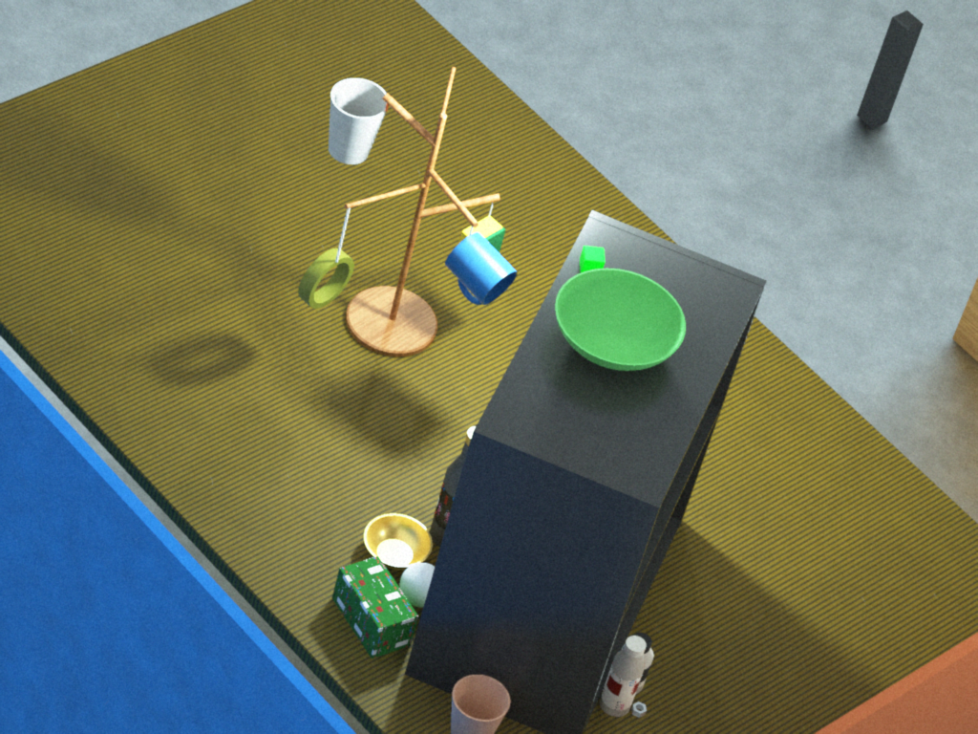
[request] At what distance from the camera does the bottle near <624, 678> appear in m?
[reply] Approximately 5.29 m.
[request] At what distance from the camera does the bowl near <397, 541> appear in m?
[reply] Approximately 5.50 m.
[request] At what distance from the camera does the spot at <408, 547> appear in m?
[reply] Approximately 5.50 m.
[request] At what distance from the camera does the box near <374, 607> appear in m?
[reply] Approximately 5.31 m.
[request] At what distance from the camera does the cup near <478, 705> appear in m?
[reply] Approximately 5.28 m.
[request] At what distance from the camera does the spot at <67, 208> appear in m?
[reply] Approximately 5.86 m.
